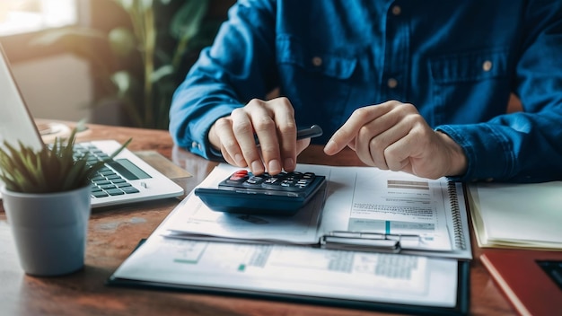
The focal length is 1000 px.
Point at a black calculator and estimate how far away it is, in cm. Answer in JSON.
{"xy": [262, 192], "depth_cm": 95.2}
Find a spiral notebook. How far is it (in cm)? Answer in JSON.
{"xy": [345, 215], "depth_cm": 97.3}
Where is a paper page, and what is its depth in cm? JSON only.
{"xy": [296, 270], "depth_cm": 85.5}
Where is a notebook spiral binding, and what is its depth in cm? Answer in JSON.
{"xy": [456, 216], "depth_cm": 98.0}
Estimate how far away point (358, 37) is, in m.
1.452
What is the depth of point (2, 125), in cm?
99.8
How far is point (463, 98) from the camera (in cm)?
145.3
